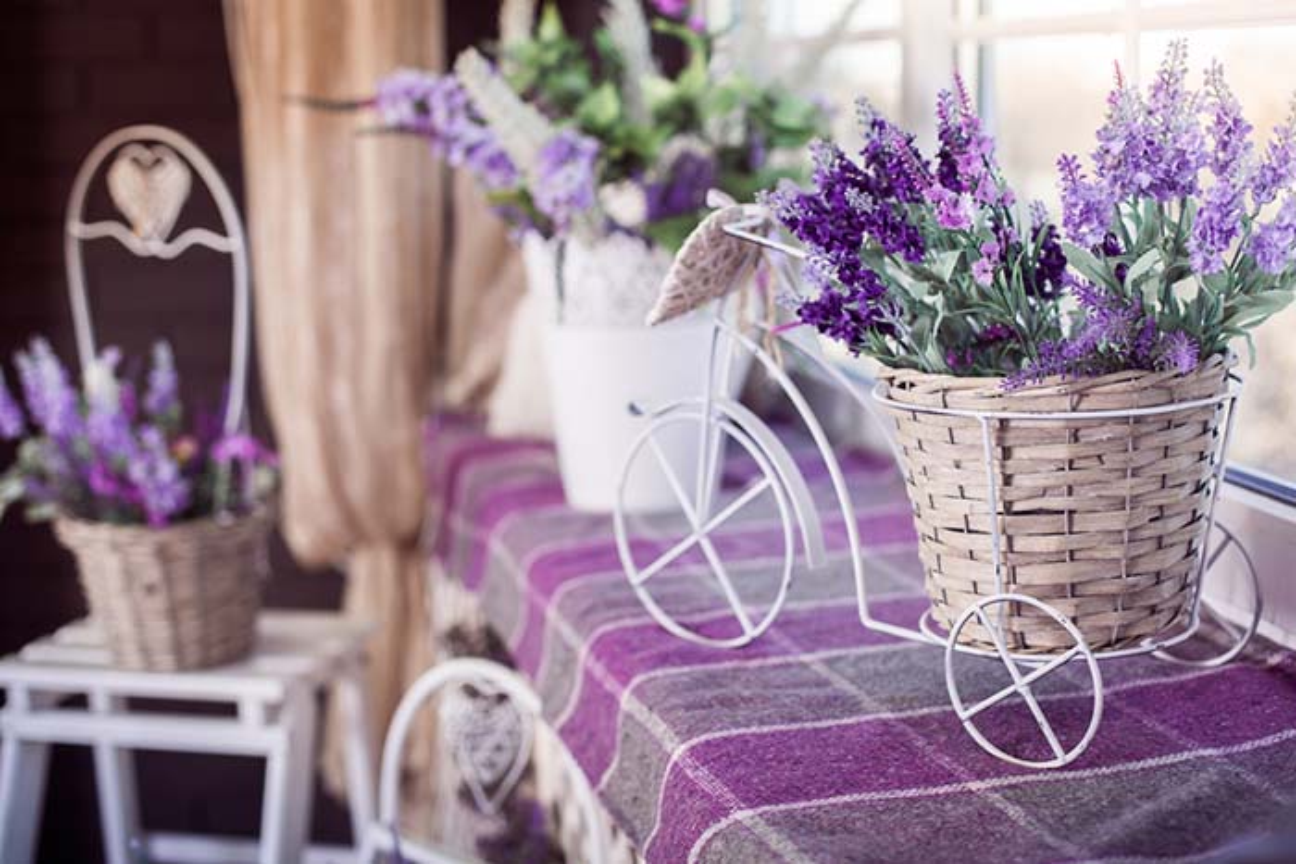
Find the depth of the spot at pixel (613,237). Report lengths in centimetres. 144.7
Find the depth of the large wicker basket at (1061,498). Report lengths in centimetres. 102.1
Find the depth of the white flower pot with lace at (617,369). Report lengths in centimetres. 144.9
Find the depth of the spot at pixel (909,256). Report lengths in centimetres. 101.7
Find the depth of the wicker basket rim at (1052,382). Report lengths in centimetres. 101.0
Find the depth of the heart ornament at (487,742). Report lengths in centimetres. 156.0
